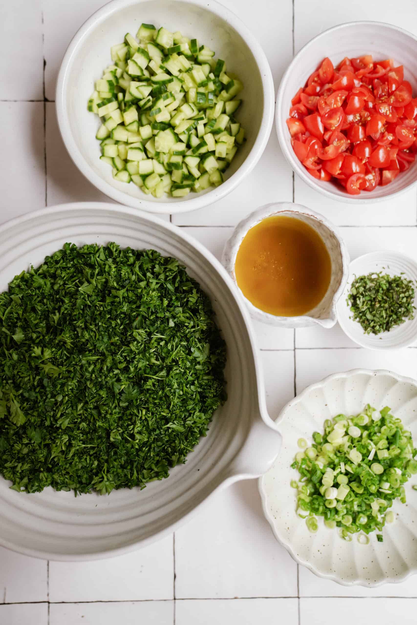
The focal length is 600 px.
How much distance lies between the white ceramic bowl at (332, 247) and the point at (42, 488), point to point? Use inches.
11.7in
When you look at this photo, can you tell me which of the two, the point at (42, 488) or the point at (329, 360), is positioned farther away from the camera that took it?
the point at (329, 360)
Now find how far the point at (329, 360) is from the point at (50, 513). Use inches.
10.4in
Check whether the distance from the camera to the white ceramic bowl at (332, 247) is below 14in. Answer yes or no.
no
